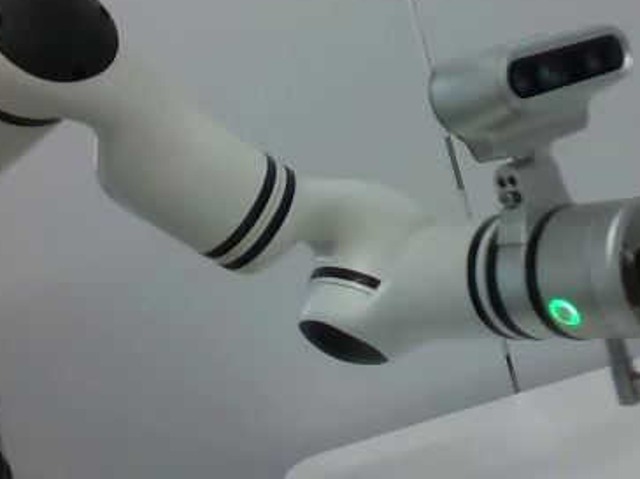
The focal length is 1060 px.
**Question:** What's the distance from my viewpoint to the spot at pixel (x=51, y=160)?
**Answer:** The camera is 0.845 meters from the spot at pixel (x=51, y=160).

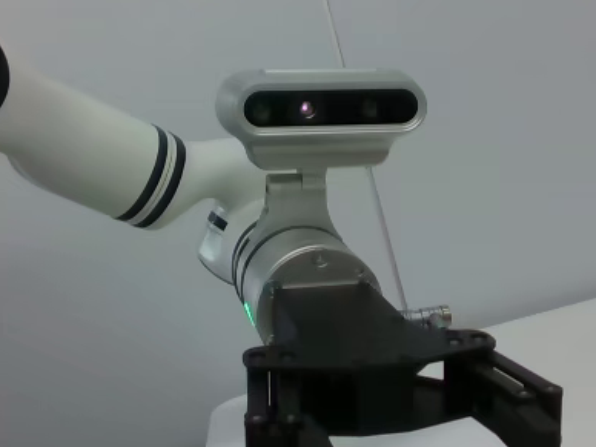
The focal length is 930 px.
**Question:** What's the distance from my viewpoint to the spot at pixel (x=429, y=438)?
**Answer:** The camera is 0.640 meters from the spot at pixel (x=429, y=438).

